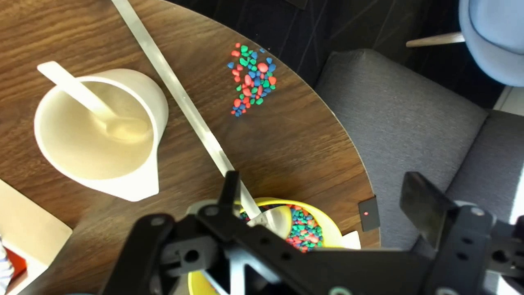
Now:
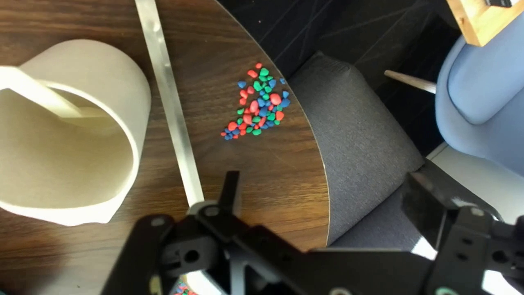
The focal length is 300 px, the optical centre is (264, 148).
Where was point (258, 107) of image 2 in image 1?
[252, 79]
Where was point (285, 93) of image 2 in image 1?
[268, 59]
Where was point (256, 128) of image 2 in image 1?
[257, 98]
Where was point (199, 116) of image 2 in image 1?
[209, 104]
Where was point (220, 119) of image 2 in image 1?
[226, 100]
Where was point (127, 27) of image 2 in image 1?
[133, 52]
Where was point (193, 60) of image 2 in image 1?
[187, 59]
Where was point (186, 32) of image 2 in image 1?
[174, 40]
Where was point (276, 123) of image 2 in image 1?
[272, 87]
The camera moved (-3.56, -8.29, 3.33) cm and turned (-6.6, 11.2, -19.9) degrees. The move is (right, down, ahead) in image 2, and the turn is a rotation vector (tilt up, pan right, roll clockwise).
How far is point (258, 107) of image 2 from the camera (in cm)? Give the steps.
Match in image 1: (252, 79)
Lens distortion: small
With the camera's turn undone = (252, 79) rotated by (6.6, -11.2, 19.9) degrees = (224, 30)
Parallax in y = 30 - 107 = -77 px
Pixels from centre = 30 - 148 = -118 px
Depth = (focal length * move down - pixels from centre * move ahead) / parallax = (300 * (-8.29) - (-118) * 3.33) / (-77) = (-2487 - (-392.94)) / (-77) = -2094.06 / (-77) = 27.2 cm
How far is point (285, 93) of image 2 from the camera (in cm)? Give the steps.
Match in image 1: (268, 59)
Lens distortion: small
With the camera's turn undone = (268, 59) rotated by (6.6, -11.2, 19.9) degrees = (247, 17)
Parallax in y = 17 - 93 = -76 px
Pixels from centre = 17 - 148 = -131 px
Depth = (focal length * move down - pixels from centre * move ahead) / parallax = (300 * (-8.29) - (-131) * 3.33) / (-76) = (-2487 - (-436.23)) / (-76) = -2050.77 / (-76) = 27.0 cm
